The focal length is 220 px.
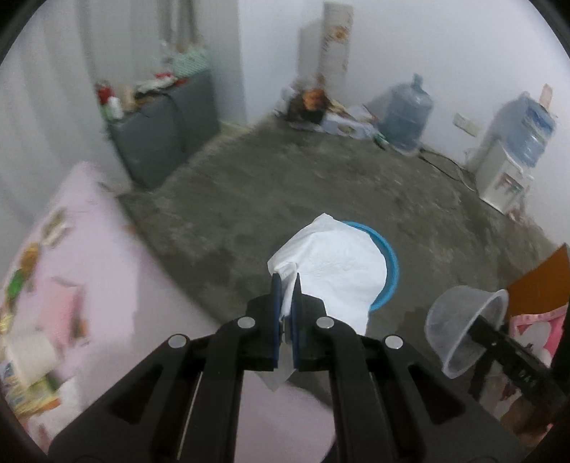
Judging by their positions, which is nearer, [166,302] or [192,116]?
[166,302]

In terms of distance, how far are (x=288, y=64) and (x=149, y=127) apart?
0.98 meters

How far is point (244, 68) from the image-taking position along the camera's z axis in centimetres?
91.0

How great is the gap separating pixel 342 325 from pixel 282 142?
1.18 m

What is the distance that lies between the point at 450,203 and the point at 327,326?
1230 mm

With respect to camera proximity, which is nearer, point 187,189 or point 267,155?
point 187,189

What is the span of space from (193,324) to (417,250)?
0.86 m

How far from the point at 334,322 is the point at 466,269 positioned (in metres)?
1.03

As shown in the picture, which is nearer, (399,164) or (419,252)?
(419,252)

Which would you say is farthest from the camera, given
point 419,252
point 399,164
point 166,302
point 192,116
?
point 399,164

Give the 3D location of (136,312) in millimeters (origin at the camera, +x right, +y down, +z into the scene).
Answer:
(-176, 96, 205)

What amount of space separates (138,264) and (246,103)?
3.734ft

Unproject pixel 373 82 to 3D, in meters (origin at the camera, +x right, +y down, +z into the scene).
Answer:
(0.541, -0.912, 1.054)

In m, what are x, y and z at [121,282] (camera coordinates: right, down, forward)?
(-0.213, 0.067, 0.224)

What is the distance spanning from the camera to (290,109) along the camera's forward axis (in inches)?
42.95

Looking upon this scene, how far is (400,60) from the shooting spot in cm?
85.0

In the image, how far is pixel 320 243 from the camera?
14.3 centimetres

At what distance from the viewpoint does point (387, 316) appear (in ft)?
2.13

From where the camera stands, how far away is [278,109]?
4.234 ft

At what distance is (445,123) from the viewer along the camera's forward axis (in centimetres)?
99.3

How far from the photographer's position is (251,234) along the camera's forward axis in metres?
0.82

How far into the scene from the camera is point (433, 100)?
930 millimetres

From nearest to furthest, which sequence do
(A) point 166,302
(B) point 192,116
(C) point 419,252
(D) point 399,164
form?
(A) point 166,302 < (C) point 419,252 < (B) point 192,116 < (D) point 399,164
